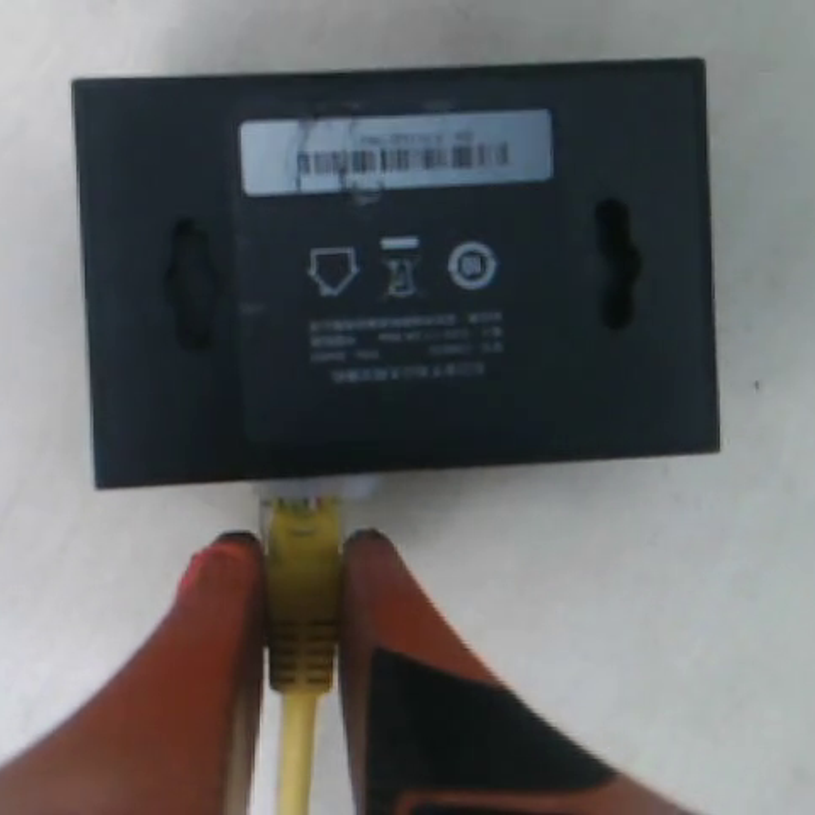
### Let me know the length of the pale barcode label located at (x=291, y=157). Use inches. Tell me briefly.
close to 1.4 in

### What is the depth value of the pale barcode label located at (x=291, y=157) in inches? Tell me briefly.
Maybe 3.8 in.

